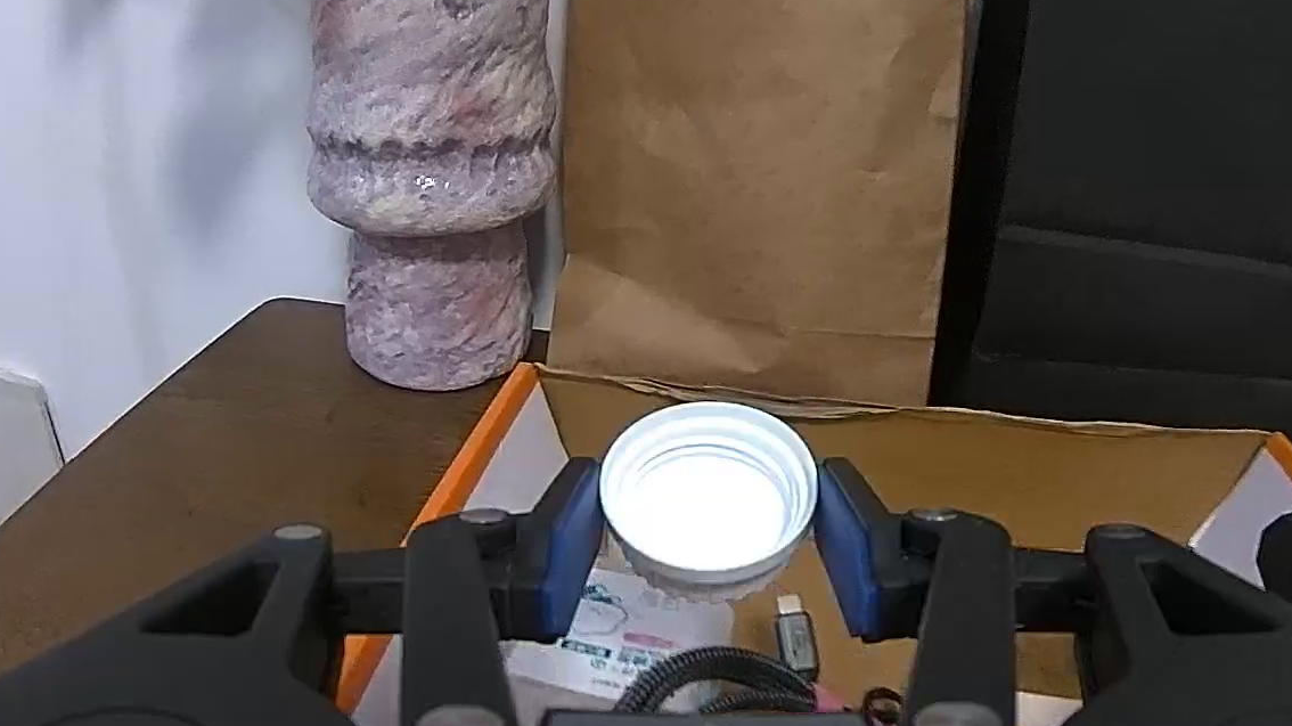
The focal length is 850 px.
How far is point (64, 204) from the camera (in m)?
0.567
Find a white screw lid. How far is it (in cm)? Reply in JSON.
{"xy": [709, 504], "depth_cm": 14.6}
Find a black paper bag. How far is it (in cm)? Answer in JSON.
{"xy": [1208, 114], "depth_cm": 34.5}
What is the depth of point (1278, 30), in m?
0.325
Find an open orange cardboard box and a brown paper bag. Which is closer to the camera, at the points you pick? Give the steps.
Open orange cardboard box: pixel (479, 479), depth ≈ 27.2 cm
Brown paper bag: pixel (763, 148), depth ≈ 42.0 cm
Depths: 27.2 < 42.0
Answer: open orange cardboard box
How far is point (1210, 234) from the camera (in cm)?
36.2
